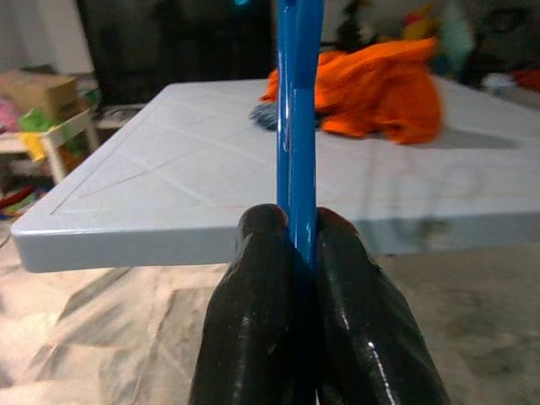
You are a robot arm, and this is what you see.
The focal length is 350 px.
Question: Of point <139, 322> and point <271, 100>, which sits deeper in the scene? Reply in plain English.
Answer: point <139, 322>

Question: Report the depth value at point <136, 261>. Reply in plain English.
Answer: About 0.310 metres.

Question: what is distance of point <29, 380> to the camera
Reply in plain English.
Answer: That's 0.975 metres.

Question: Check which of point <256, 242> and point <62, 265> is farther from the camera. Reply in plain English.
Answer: Point <62, 265> is further.

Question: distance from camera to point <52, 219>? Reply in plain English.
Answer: Roughly 0.321 metres.

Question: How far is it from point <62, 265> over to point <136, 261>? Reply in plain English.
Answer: Somewhere around 0.065 metres.

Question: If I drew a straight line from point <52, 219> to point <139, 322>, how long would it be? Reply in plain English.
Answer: That's roughly 0.937 metres.

